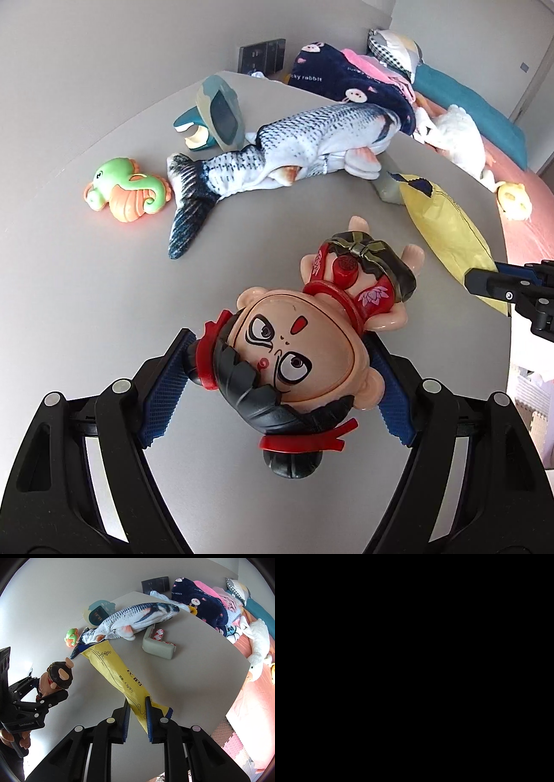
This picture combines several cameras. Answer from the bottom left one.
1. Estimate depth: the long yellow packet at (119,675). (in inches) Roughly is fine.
4 in
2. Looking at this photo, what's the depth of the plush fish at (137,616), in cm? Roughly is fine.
17 cm
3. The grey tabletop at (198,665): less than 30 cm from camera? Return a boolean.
True
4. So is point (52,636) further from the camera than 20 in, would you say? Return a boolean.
False
